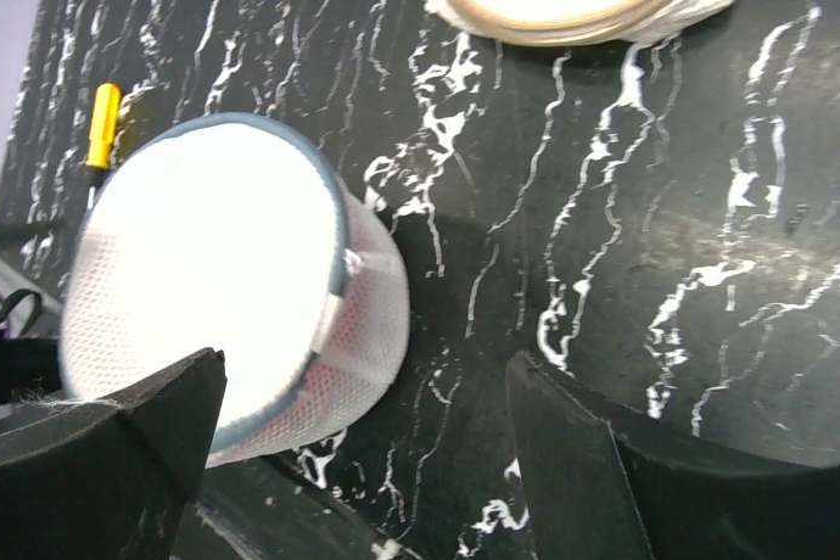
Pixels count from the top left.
fingertip approach offset of the laundry bag at (239, 261) (cm) = 7.9
sideways offset of the laundry bag at (239, 261) from fingertips (cm) = 5.7 left
